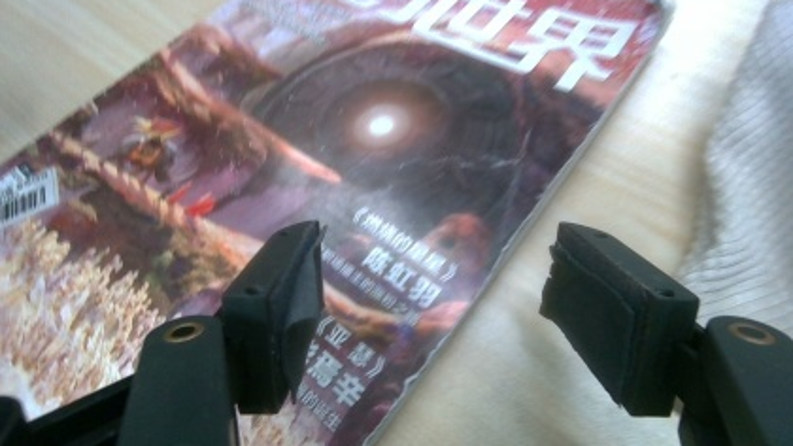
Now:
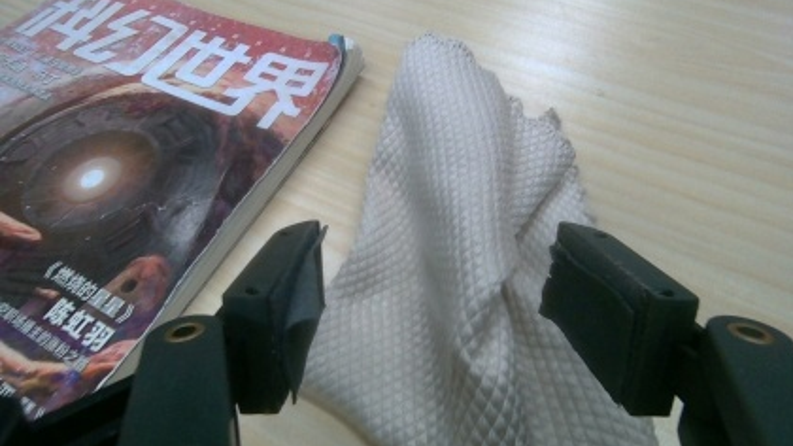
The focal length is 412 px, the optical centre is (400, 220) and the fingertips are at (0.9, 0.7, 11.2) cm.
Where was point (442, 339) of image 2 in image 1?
out of view
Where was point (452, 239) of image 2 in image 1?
out of view
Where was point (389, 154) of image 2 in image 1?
[745, 131]
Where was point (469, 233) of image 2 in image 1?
out of view
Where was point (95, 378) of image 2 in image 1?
[430, 336]
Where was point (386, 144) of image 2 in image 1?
[742, 120]
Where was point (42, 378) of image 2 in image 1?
[375, 327]
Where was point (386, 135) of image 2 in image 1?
[742, 109]
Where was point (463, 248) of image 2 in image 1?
out of view
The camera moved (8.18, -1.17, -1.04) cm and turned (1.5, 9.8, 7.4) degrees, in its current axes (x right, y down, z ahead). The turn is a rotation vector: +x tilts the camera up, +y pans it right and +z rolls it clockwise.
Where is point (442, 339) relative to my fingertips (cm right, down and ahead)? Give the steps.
Match in image 1: out of view, so can't triangulate
Depth ≈ 11.9 cm
Right of the camera = (x − centre x) × depth / focal length = (442 − 400) × 11.9 / 412 = 1.2 cm
Down from the camera = (y − centre y) × depth / focal length = (339 − 220) × 11.9 / 412 = 3.4 cm
Offset = (right, down, depth) − fingertips = (1.2, 3.4, 11.9) − (0.9, 0.7, 11.2) = (0.3, 2.7, 0.7) cm
Is that point where the fingertips would close? no
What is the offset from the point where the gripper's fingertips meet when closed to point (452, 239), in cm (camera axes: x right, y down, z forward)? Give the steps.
Match in image 1: out of view, so can't triangulate
Depth ≈ 12.2 cm
Right of the camera = (x − centre x) × depth / focal length = (452 − 400) × 12.2 / 412 = 1.5 cm
Down from the camera = (y − centre y) × depth / focal length = (239 − 220) × 12.2 / 412 = 0.6 cm
Offset = (right, down, depth) − fingertips = (1.5, 0.6, 12.2) − (0.9, 0.7, 11.2) = (0.6, -0.1, 1.0) cm
Is that point where the fingertips would close? maybe
